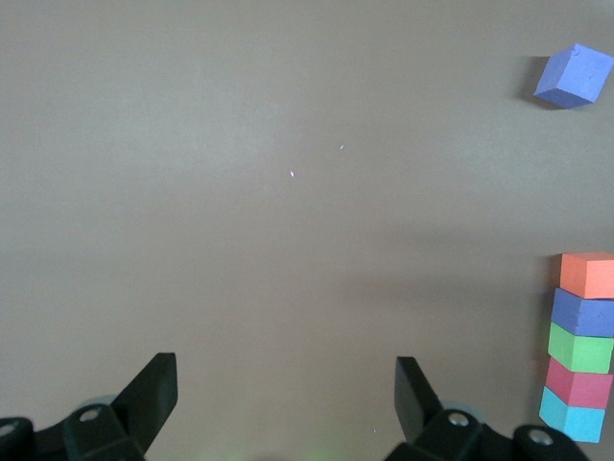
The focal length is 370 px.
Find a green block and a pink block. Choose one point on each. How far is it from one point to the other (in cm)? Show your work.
Green block: at (585, 354), depth ≈ 56.8 cm
Pink block: at (578, 389), depth ≈ 57.5 cm
Difference across the image ≈ 5.6 cm
Depth difference = 57.5 − 56.8 = 0.7 cm
Total distance = √(difference across the image² + depth difference²) = √(5.6² + 0.7²) = 5.6 cm
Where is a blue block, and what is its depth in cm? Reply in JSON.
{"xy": [574, 76], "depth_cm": 51.1}
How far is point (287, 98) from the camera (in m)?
0.584
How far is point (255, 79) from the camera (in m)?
0.581
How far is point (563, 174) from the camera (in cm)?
59.1
